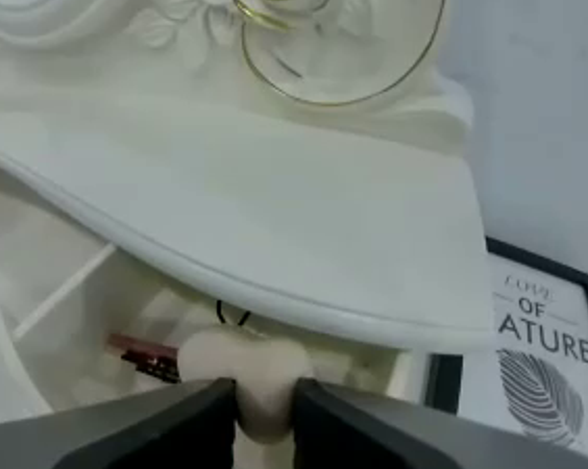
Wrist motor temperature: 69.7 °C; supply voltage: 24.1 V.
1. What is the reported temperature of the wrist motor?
69.7 °C
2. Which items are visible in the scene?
Visible are a white piece of furniture with an open drawer, a pale rounded object, a reddish and black item, a clear gold-rimmed item, a framed leaf print and dark gripper fingers.
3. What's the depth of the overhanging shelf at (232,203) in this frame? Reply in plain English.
I'd say 141 millimetres.
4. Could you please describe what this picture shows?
A gripper is holding a pale, rounded object over an open, divided drawer beneath an ornate white tabletop, with a framed print standing to the right.
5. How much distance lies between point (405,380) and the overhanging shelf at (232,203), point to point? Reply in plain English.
Roughly 103 millimetres in a straight line.
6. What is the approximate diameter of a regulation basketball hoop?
A regulation basketball hoop has an inner diameter of about 45 centimetres, or 18 inches.
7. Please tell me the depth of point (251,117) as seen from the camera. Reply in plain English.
About 205 millimetres.
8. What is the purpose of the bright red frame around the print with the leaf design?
The frame around the print is black rather than bright red.
